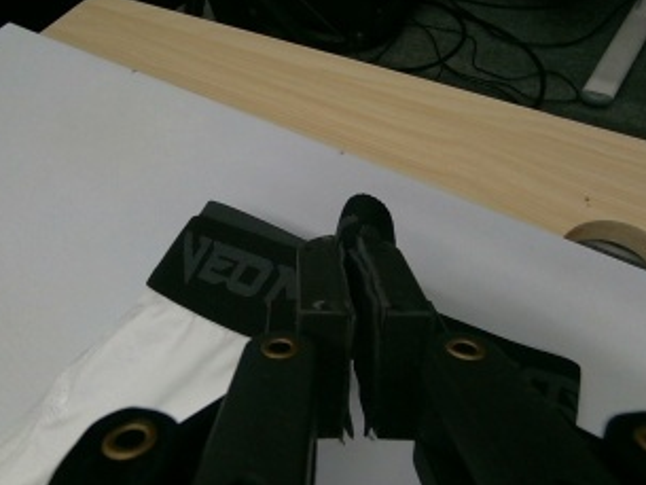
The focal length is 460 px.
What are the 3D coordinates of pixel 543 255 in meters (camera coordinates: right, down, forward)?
(0.100, 0.006, 0.215)

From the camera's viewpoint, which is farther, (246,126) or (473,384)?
(246,126)

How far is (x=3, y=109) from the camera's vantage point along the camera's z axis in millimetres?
361

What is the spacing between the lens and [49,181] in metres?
0.30

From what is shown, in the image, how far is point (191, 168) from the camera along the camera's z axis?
0.28 meters

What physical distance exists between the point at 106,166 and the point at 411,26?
133.7 centimetres

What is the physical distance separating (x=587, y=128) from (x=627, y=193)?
5.0 cm

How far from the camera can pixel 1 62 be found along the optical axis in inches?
15.83

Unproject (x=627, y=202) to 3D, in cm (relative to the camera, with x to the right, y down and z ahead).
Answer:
(15.8, -2.1, 24.7)

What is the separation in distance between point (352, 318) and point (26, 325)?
233mm

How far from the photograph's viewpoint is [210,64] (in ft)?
1.25

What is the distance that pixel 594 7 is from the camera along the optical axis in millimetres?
1317

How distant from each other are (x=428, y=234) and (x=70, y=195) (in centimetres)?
22.5

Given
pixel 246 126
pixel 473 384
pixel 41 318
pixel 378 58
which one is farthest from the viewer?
pixel 378 58

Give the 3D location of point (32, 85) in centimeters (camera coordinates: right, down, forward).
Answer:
(-24.5, -13.2, 37.1)

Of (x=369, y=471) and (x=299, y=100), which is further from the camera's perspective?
(x=299, y=100)

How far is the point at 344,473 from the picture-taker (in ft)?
0.58

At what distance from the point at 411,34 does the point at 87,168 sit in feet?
4.29

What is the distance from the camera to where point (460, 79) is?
1259mm

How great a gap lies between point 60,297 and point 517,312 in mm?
232

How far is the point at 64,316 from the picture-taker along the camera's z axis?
237mm

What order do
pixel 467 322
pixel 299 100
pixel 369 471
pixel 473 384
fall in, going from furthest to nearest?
pixel 299 100 > pixel 467 322 > pixel 369 471 > pixel 473 384

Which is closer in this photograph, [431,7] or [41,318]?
[41,318]
